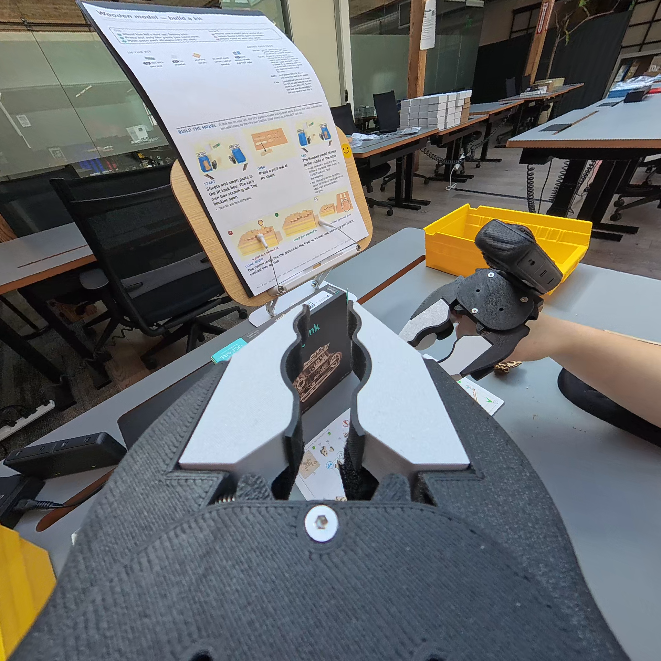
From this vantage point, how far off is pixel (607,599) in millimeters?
253 mm.
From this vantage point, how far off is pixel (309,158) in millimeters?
481 mm.
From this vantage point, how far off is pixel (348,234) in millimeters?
551 mm.
